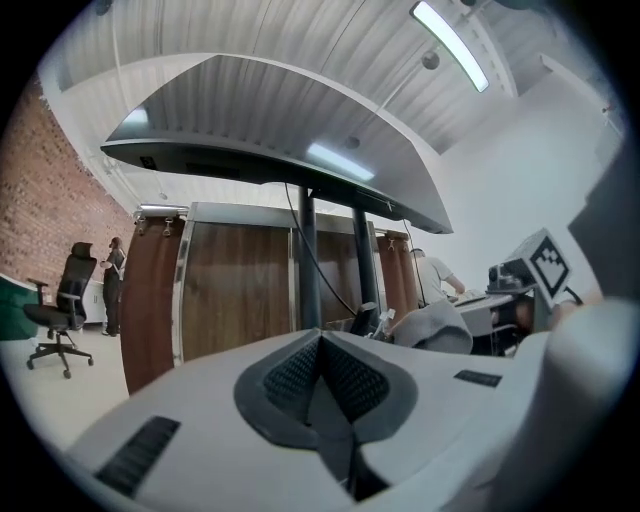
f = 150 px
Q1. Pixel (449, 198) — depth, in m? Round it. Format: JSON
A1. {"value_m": 1.95}

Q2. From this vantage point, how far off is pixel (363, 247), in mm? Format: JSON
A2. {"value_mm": 494}

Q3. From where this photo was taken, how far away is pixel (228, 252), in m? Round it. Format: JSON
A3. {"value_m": 0.49}

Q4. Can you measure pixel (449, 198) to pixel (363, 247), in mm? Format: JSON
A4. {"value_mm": 2648}

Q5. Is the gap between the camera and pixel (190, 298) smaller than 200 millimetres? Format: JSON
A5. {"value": false}

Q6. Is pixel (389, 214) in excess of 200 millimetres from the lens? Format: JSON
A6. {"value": true}

